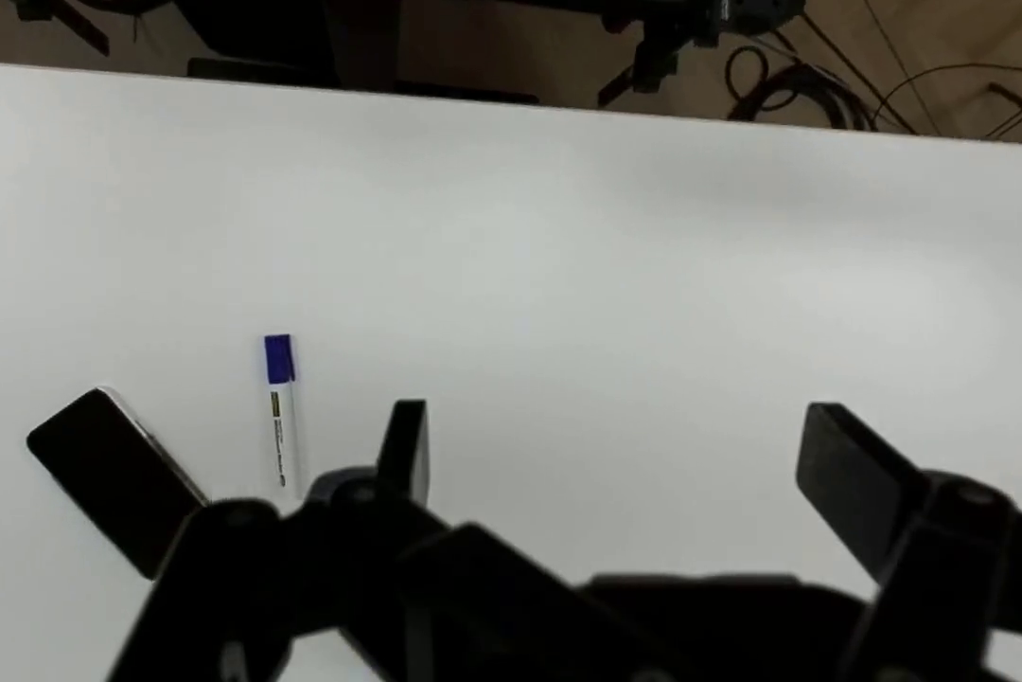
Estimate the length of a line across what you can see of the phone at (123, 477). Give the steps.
Physical span: about 7.5 cm
Opposite edges: (84, 512), (159, 446)
Span in pixels = sqrt((159 - 84)^2 + (512 - 446)^2) = 100 px
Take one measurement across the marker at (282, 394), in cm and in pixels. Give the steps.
Physical span: about 12.3 cm
Opposite edges: (277, 335), (290, 488)
Span in pixels = sqrt((290 - 277)^2 + (488 - 335)^2) = 154 px
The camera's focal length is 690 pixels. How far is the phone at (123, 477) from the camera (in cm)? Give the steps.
Depth = focal length * physical span / span in pixels = 690 * 7.5 / 100 = 51.8 cm
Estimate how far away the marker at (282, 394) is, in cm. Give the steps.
Depth = focal length * physical span / span in pixels = 690 * 12.3 / 154 = 55.1 cm
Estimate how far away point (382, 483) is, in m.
0.119
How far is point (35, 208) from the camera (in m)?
0.506
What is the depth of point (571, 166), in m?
0.560
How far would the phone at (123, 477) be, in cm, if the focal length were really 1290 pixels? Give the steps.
Depth = focal length * physical span / span in pixels = 1290 * 7.5 / 100 = 96.8 cm
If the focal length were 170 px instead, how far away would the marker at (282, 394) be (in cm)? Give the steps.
Depth = focal length * physical span / span in pixels = 170 * 12.3 / 154 = 13.6 cm
